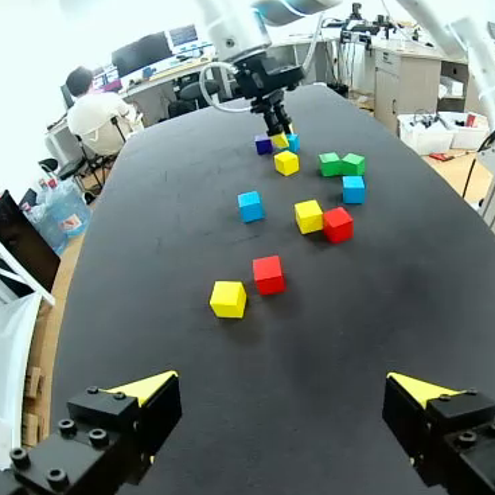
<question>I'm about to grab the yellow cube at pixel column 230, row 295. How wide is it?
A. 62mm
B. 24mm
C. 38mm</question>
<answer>C.</answer>
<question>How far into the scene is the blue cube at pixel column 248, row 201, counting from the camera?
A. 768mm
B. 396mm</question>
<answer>B.</answer>
